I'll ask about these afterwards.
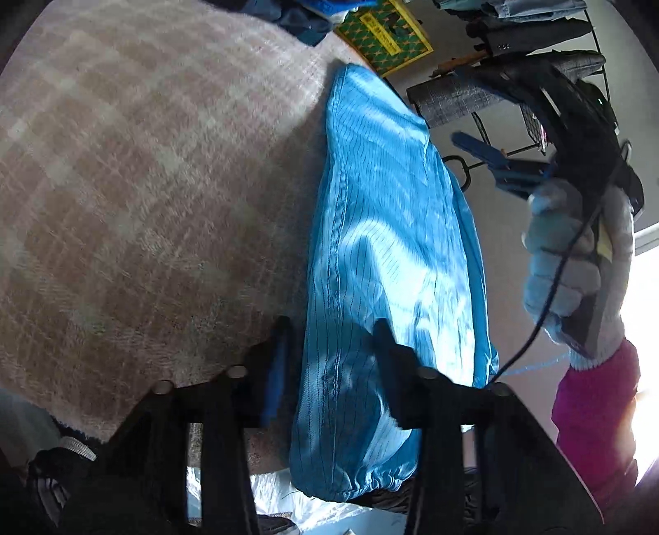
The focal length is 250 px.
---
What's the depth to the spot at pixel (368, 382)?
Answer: approx. 114 mm
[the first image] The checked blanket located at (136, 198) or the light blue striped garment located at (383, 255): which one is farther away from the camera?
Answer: the light blue striped garment
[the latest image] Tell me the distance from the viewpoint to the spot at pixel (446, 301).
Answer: approx. 331 mm
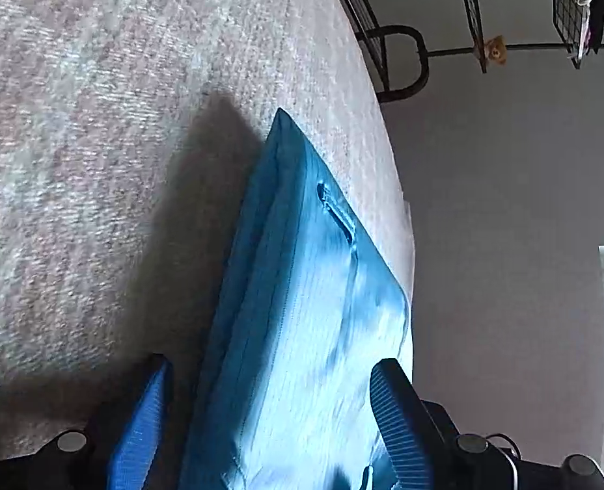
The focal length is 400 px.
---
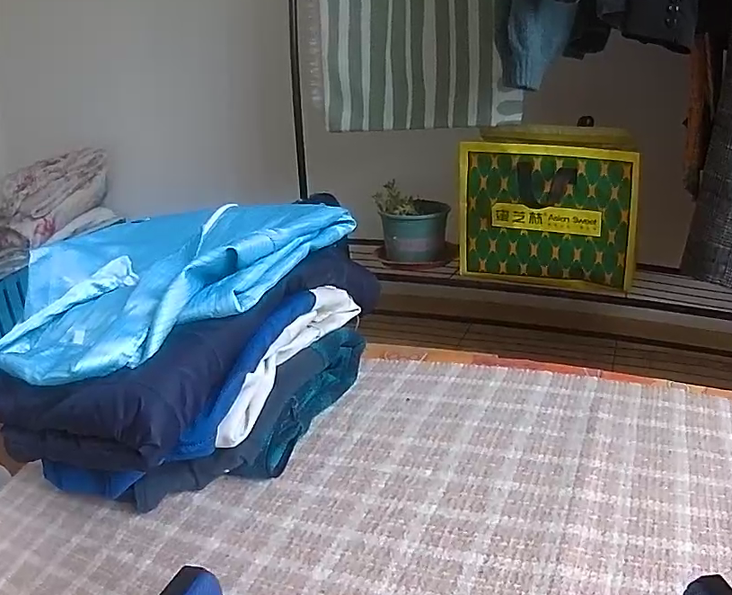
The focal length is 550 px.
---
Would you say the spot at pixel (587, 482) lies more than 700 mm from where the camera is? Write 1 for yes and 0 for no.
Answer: 0
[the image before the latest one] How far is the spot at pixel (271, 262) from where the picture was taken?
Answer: approx. 144 mm
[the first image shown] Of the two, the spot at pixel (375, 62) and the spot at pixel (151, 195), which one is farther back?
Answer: the spot at pixel (375, 62)
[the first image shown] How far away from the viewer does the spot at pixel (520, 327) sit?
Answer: approx. 1003 mm
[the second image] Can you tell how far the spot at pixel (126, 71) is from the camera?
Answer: approx. 121 mm
